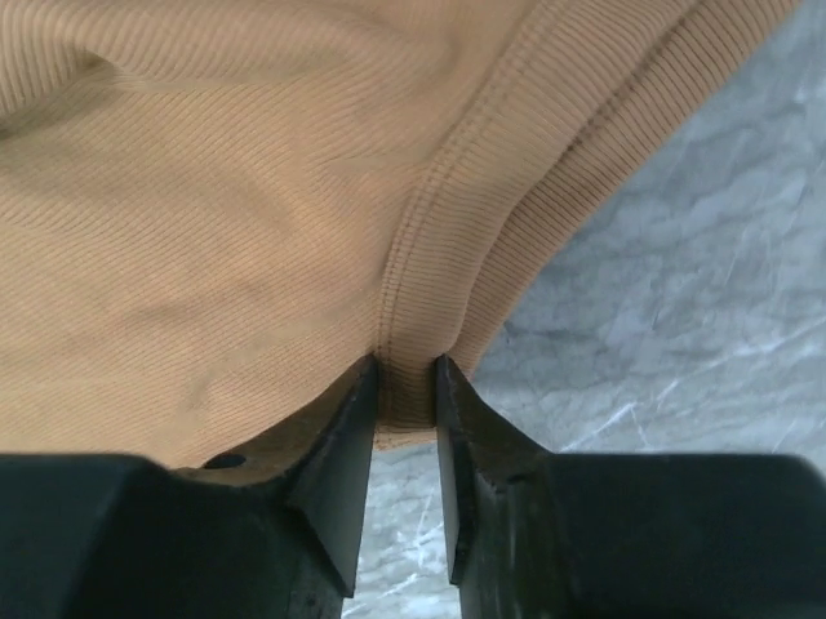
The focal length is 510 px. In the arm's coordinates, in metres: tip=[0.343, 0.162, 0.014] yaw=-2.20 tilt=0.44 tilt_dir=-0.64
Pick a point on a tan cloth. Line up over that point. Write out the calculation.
Tan cloth: pixel (260, 192)
Going straight down, the gripper lands at: (405, 370)
Error right in the image ≈ -0.037 m
Error up in the image ≈ 0.051 m
Image right, in the arm's axes = (cos(yaw), sin(yaw)) = (cos(-2.20), sin(-2.20)) = (-0.589, -0.808)
Image up, in the arm's axes = (-sin(yaw), cos(yaw)) = (0.808, -0.589)
Move = error right × image right + error up × image up = -0.037 × (-0.589, -0.808) + 0.051 × (0.808, -0.589) = (0.063, 0.000) m
New position = tip + move = (0.343, 0.162) + (0.063, 0.000) = (0.406, 0.162) m
Length of the move = √(0.063² + 0.000²) = 0.063 m
Lined up before the move (within 0.02 m)? 0.063 ≥ 0.02, so no
